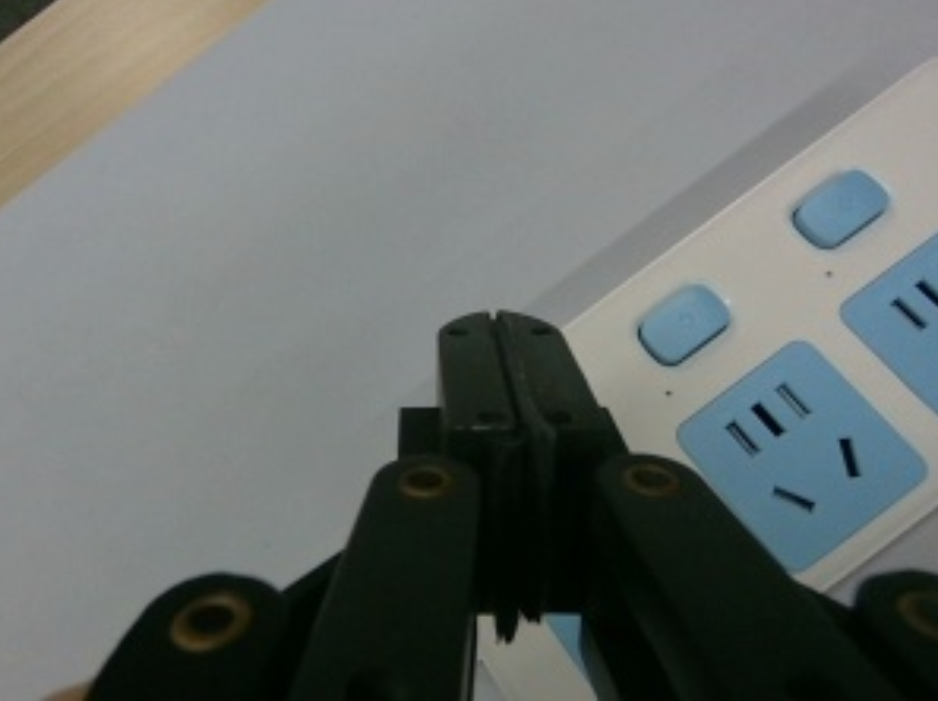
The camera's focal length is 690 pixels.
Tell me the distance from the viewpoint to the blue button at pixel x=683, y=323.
about 14.5 cm
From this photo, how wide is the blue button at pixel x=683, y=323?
about 1.3 cm
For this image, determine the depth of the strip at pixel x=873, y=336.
about 13.8 cm
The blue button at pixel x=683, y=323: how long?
about 1.9 cm
